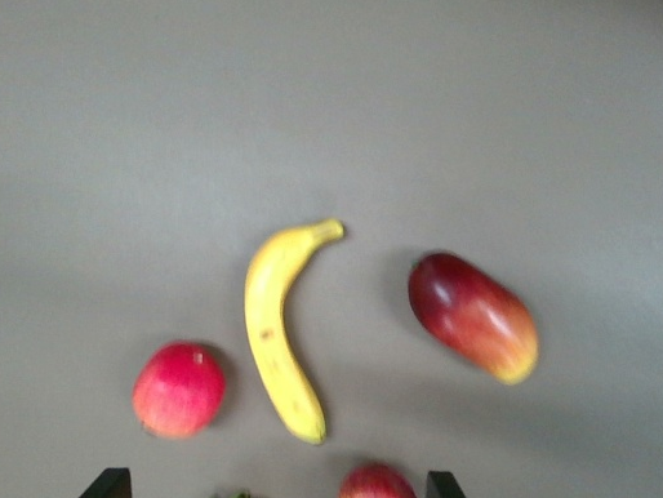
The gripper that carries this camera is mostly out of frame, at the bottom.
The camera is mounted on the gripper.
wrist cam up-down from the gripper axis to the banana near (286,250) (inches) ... up 3.4
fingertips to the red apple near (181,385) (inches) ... 10.1
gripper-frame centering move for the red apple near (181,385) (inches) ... left 3.7 / down 0.8
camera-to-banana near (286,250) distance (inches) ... 16.1
